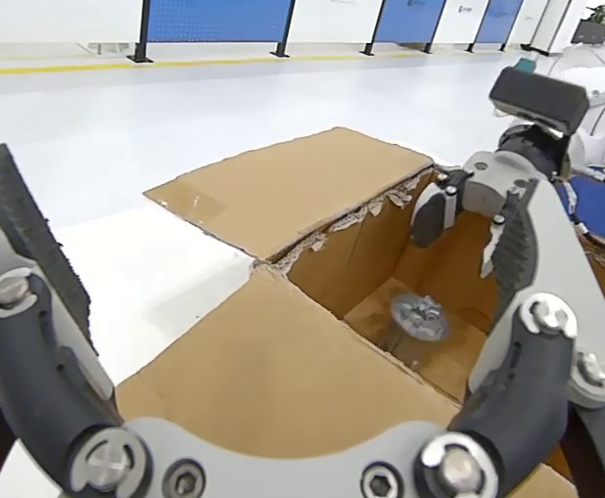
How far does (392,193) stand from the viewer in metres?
0.450

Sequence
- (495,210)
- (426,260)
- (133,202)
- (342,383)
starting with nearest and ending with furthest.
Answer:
(342,383), (495,210), (426,260), (133,202)

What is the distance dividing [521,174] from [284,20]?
391.9 cm

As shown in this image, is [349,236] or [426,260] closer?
[349,236]

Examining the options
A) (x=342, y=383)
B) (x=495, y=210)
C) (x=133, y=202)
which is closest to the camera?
(x=342, y=383)

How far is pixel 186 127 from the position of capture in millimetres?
2418

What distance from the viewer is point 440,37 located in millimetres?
5888

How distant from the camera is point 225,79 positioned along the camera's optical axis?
3.220 m

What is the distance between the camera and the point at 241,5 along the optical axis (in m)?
3.418

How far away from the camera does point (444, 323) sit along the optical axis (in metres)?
0.530

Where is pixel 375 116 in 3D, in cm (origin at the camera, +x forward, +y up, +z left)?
(334.0, 95.1, -53.6)

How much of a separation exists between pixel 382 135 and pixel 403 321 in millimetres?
2718

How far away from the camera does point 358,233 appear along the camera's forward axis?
0.444 m

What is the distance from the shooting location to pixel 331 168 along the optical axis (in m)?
0.439

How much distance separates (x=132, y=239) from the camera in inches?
21.70

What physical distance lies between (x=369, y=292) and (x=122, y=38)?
3.011 metres

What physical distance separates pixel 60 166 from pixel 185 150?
0.593 meters

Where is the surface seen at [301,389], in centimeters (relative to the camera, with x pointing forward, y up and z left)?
(19.4, -5.4, 0.1)

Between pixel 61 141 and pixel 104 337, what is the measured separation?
1.854m

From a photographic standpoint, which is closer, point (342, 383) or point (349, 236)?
point (342, 383)

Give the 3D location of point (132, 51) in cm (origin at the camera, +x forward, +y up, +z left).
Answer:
(309.0, 138.5, 120.8)

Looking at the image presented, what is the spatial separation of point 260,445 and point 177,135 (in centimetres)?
231.7
